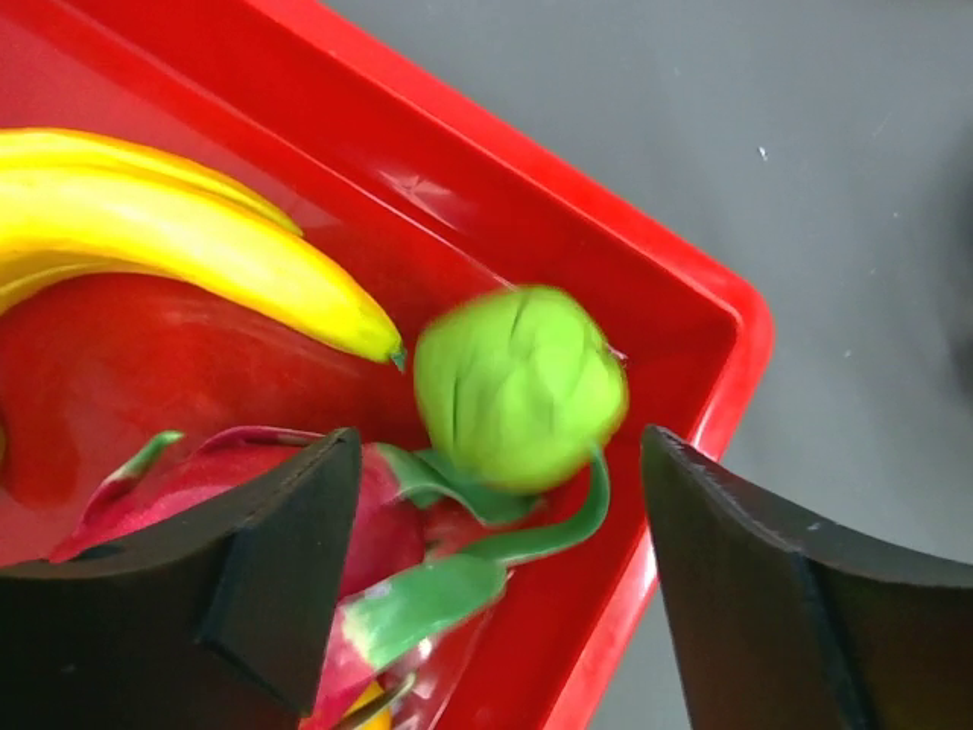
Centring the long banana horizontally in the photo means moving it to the right.
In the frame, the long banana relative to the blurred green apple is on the left.
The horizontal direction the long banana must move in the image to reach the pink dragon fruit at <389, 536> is right.
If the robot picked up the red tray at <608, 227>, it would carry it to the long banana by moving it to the left in the frame.
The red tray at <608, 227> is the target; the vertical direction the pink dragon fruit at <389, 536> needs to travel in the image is up.
